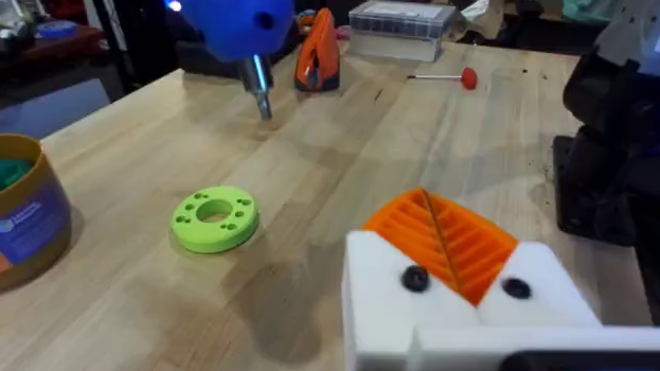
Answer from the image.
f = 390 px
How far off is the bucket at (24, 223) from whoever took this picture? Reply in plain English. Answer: The image puts the bucket at (24, 223) at a depth of 333 millimeters.
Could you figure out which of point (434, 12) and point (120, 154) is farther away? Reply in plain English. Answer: Given point (434, 12) and point (120, 154), the farther one from the lens is point (434, 12).
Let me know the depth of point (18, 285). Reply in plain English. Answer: The depth of point (18, 285) is 356 millimeters.
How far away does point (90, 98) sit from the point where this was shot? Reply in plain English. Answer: Looking through the camera, point (90, 98) is about 1380 millimeters away.
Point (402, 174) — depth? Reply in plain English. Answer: From where the picture was taken, point (402, 174) is about 488 millimeters away.
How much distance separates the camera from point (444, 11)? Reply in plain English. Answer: Measured from the camera, point (444, 11) is 805 millimeters away.
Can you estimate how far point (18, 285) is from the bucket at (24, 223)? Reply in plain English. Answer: As the crow flies, the bucket at (24, 223) to point (18, 285) is 69 millimeters.
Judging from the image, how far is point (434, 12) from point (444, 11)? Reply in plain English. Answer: Measured in 3D, the distance from point (434, 12) to point (444, 11) is 28 millimeters.
